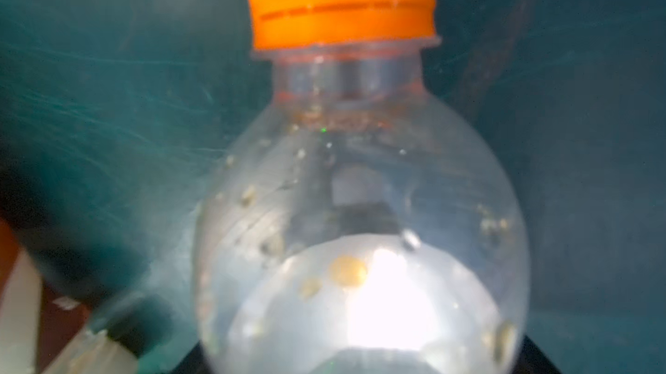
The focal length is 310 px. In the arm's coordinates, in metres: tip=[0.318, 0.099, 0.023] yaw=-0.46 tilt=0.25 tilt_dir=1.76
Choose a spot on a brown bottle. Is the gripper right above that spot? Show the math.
Brown bottle: at (4, 353)
Where the gripper would land: (355, 291)
Gap right in the image ~ -0.104 m
Gap up in the image ~ -0.010 m
Image right, in the arm's axes = (cos(yaw), sin(yaw)) = (cos(-0.46), sin(-0.46)) = (0.896, -0.444)
Image up, in the arm's axes = (-sin(yaw), cos(yaw)) = (0.444, 0.896)
Move = gap right * image right + gap up * image up = -0.104 * (0.896, -0.444) + (-0.010) * (0.444, 0.896) = (-0.098, 0.037) m
Target = tip + move = (0.318, 0.099) + (-0.098, 0.037) = (0.220, 0.136) m
Length of the move = sqrt((-0.098)**2 + 0.037**2) = 0.105 m
Lined up (within 0.02 m)? 0.105 >= 0.02, so no
